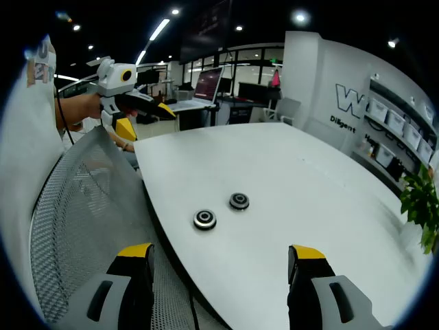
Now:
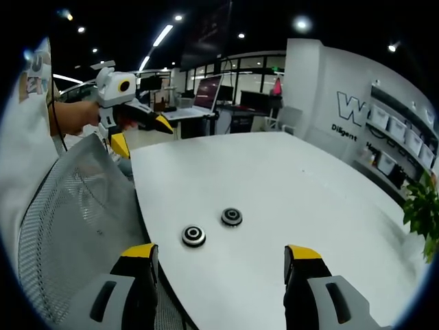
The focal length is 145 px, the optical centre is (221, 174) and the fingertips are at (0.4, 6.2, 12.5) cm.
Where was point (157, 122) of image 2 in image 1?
[160, 108]
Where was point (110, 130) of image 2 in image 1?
[114, 116]
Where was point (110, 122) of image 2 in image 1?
[114, 109]
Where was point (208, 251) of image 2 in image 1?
[219, 235]
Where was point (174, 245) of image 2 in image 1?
[186, 229]
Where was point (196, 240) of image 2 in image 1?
[207, 224]
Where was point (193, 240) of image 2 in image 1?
[204, 224]
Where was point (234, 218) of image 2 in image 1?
[241, 202]
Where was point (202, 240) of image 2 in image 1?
[213, 224]
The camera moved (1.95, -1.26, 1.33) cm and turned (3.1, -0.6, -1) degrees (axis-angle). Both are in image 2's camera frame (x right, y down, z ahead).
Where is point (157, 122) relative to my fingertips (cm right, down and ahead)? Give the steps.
In image 1: (160, 108)
Lens distortion: too large to triangulate
Estimated depth ≈ 24.4 cm
Right of the camera ≈ -12.1 cm
Down from the camera ≈ -9.9 cm
Offset = (right, down, depth) - fingertips = (-12.1, -9.9, 24.4) - (0.4, 6.2, 12.5) = (-12.5, -16.1, 11.9) cm
Between the fingers? no
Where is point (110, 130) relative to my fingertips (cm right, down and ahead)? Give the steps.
In image 1: (114, 116)
Lens distortion: too large to triangulate
Estimated depth ≈ 17.7 cm
Right of the camera ≈ -18.1 cm
Down from the camera ≈ -7.0 cm
Offset = (right, down, depth) - fingertips = (-18.1, -7.0, 17.7) - (0.4, 6.2, 12.5) = (-18.5, -13.2, 5.2) cm
Between the fingers? no
